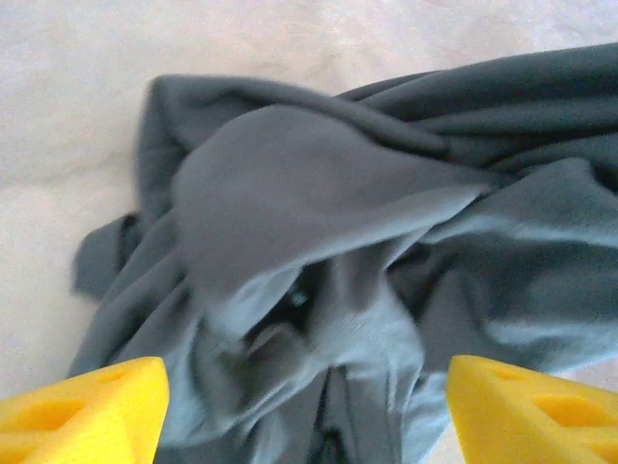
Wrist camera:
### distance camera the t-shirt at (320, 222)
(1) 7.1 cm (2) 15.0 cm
2

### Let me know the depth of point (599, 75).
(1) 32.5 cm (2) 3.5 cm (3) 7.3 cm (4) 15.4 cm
4

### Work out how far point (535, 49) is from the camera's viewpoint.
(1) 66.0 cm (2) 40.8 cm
2

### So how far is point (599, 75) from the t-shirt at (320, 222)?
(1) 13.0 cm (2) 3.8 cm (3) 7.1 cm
1

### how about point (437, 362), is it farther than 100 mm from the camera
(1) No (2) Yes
2

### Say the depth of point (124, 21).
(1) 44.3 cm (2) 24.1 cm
2

